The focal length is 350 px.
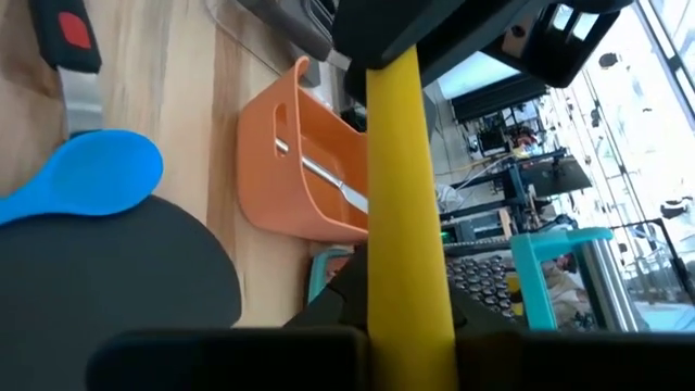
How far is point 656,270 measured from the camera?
10.764ft

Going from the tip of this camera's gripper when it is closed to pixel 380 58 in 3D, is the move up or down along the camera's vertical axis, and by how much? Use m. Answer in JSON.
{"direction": "up", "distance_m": 0.044}

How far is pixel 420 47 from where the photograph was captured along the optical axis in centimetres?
7.6

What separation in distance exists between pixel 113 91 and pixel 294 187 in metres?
0.132

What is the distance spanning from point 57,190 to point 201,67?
17.2 cm

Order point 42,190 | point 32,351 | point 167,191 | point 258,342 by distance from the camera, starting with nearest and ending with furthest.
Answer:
point 258,342, point 32,351, point 42,190, point 167,191

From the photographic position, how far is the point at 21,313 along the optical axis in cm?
14.2

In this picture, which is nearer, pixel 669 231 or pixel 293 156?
pixel 293 156

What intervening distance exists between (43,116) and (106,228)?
2.72 inches

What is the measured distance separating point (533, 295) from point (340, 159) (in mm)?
267

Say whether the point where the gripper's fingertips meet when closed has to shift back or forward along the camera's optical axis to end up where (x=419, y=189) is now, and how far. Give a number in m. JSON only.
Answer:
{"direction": "back", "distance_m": 0.053}

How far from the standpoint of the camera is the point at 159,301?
0.188 metres

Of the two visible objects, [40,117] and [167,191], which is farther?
[167,191]

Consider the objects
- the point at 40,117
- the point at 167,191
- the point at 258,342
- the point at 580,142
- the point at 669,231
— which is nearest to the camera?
the point at 258,342

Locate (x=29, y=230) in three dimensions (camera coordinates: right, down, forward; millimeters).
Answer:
(-146, 16, 161)

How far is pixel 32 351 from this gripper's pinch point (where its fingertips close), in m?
0.143

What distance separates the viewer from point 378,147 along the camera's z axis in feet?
0.202

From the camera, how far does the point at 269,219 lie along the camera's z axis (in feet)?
0.939

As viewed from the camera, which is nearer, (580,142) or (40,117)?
(40,117)

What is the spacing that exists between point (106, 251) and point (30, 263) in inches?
1.26

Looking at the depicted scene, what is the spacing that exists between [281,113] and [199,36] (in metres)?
0.109

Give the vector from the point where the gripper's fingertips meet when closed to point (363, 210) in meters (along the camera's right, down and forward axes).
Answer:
(0.006, -0.005, 0.258)

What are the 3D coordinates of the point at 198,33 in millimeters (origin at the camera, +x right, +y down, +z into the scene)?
(-132, -144, 310)

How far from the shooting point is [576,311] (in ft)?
0.933

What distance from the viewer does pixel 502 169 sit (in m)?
3.376

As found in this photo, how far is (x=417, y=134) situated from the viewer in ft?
0.204

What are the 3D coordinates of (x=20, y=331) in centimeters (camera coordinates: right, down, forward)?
(-12.9, 5.3, 13.8)
